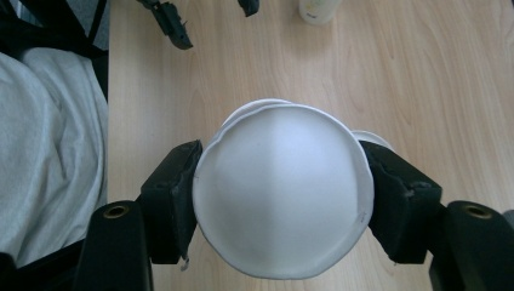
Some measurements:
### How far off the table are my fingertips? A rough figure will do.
234 mm

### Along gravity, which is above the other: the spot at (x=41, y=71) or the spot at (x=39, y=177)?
The spot at (x=39, y=177)

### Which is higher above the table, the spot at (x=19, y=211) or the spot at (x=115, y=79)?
The spot at (x=19, y=211)

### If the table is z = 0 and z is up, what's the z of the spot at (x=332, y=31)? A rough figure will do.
0 mm

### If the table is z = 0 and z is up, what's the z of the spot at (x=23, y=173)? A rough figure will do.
49 mm

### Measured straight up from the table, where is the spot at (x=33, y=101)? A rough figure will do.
35 mm

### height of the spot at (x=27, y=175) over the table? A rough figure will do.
46 mm

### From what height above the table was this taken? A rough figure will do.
346 mm

